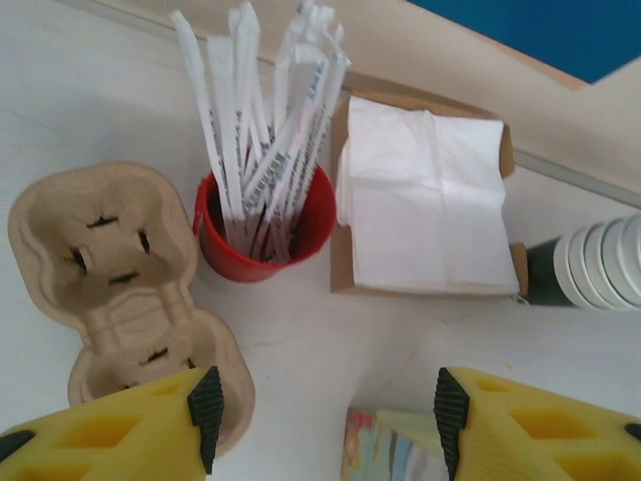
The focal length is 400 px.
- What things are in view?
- There is a cup carrier, a bucket of paper-wrapped straws, a box of napkins, a stack of cups and a partly visible multicoloured item.
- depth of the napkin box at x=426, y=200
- I'd estimate 420 mm.
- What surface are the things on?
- They are on a plain white surface.
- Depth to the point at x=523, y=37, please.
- It's 377 mm away.
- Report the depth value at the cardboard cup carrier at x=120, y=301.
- I'd estimate 256 mm.
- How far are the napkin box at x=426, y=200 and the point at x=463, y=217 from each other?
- Approximately 49 mm.
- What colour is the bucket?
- Red
